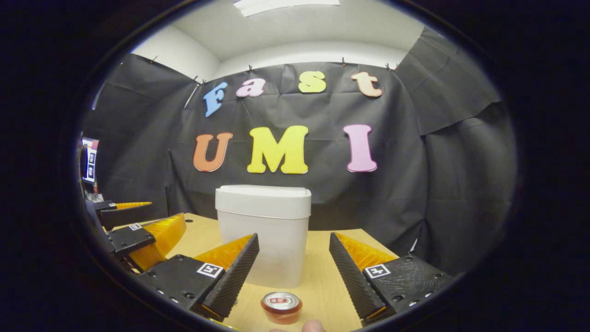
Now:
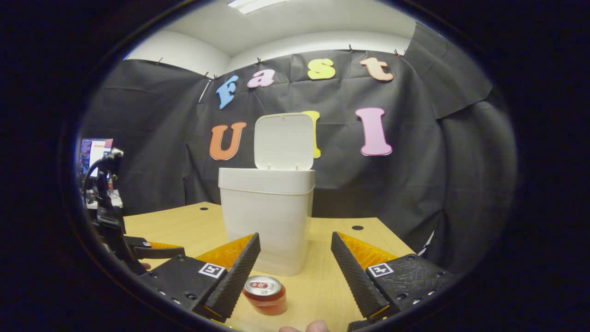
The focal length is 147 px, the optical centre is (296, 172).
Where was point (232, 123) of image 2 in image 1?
[217, 133]
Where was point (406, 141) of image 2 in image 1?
[391, 157]
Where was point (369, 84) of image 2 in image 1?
[358, 99]
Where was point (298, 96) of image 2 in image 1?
[287, 109]
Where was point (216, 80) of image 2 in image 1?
[204, 85]
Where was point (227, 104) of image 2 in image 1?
[214, 113]
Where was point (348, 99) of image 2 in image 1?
[337, 114]
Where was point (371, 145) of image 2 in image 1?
[357, 162]
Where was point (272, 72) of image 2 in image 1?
[262, 81]
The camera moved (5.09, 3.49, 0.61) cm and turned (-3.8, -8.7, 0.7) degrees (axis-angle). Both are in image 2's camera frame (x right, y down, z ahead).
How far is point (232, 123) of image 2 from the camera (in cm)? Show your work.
Same point in image 1: (217, 133)
Lens distortion: too large to triangulate
Estimated depth ≈ 92.2 cm
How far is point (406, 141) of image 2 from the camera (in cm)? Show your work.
Same point in image 1: (391, 157)
Lens distortion: too large to triangulate
Estimated depth ≈ 58.7 cm
